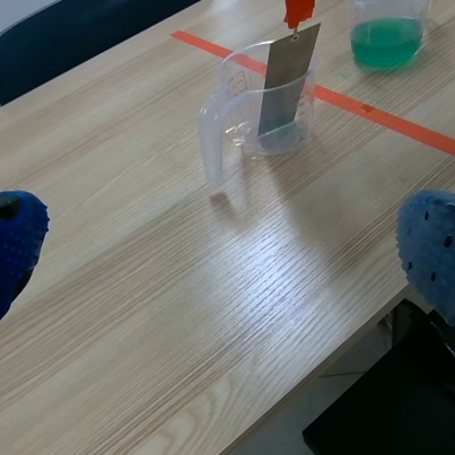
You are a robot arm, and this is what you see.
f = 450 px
the green liquid @ x=383, y=42 how wide
Give it in centimeters. 7.3 cm
Give the depth of the green liquid @ x=383, y=42 relative to the camera. Give it in centimeters. 48.2 cm
